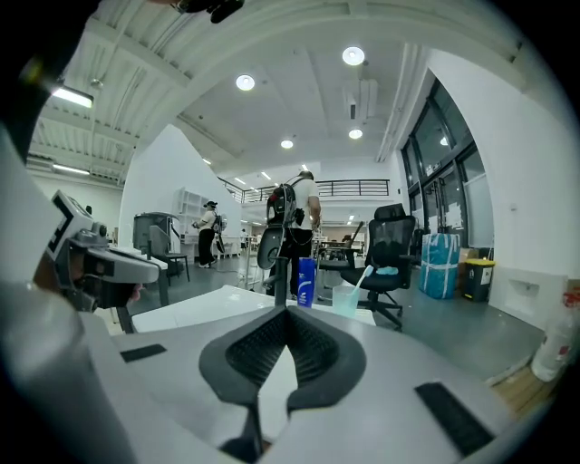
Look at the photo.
| more distant of pixel (301,114) / pixel (326,157) | pixel (326,157) |
| camera depth of pixel (343,194) | 566 cm |
| spatial distance pixel (253,147) to pixel (227,117) | 198 cm |
| pixel (227,117)/pixel (253,147) closer to camera | pixel (227,117) |
